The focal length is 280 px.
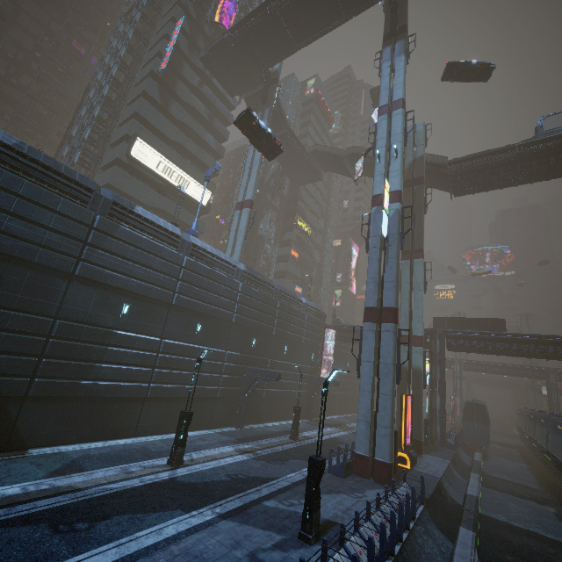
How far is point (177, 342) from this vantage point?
64.3 feet

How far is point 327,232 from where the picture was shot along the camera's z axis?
64.2 metres

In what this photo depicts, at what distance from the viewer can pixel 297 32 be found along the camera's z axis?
104 ft

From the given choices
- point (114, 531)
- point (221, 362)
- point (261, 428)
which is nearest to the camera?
point (114, 531)

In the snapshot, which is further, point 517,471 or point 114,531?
point 517,471

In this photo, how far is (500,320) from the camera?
34125 mm

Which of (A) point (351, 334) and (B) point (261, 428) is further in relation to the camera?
(A) point (351, 334)

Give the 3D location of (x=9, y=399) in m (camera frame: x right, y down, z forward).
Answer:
(-12.23, 5.35, 12.64)

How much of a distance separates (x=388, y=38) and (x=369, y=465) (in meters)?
35.7

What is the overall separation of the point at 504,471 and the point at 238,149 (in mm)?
63328

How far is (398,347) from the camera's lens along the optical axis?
58.2ft

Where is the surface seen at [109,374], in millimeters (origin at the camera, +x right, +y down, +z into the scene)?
(-9689, 5278, 15859)

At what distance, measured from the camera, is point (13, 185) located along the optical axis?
42.4 ft

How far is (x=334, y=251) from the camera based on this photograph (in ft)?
246

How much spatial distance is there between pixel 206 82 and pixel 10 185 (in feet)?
115

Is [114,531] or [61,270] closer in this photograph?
[114,531]

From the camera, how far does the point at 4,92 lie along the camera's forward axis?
137 feet

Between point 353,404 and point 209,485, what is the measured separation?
37.8 m

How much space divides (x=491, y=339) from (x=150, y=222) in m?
34.0

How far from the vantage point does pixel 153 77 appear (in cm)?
3244

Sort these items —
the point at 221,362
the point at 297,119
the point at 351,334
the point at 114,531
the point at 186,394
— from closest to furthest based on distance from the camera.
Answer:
1. the point at 114,531
2. the point at 186,394
3. the point at 221,362
4. the point at 351,334
5. the point at 297,119

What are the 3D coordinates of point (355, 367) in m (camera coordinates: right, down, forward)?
(12.32, 14.36, 46.66)

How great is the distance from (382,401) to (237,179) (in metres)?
48.9
